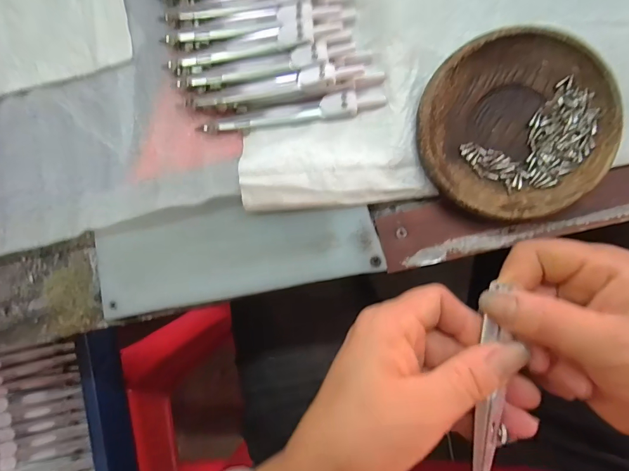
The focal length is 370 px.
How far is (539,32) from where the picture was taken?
22.6cm

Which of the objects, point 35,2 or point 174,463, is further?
point 174,463

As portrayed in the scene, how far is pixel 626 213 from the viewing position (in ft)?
0.756

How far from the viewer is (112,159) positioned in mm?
272

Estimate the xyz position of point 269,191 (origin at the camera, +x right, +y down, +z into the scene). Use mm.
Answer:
(-29, -29, 241)

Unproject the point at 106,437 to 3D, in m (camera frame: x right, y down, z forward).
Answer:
(-0.219, 0.212, 0.382)

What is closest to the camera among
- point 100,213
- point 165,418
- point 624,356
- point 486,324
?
point 624,356

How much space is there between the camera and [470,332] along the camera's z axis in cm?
19.5

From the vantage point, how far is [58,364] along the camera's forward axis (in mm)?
405

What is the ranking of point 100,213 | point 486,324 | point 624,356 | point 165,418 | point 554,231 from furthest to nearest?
1. point 165,418
2. point 100,213
3. point 554,231
4. point 486,324
5. point 624,356

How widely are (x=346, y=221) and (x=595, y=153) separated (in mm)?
151

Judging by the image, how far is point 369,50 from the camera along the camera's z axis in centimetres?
24.9

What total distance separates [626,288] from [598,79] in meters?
0.128

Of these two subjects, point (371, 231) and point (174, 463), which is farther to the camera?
point (174, 463)

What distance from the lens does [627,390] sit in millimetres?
166

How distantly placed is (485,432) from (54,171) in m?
0.332

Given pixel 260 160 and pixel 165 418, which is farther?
pixel 165 418

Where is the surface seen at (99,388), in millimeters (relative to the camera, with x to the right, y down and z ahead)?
(-226, 160, 382)

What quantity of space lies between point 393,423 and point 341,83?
7.86 inches

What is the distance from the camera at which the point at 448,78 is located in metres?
0.233

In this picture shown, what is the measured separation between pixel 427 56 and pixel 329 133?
79 millimetres

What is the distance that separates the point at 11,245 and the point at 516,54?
372mm

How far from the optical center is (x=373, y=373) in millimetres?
172
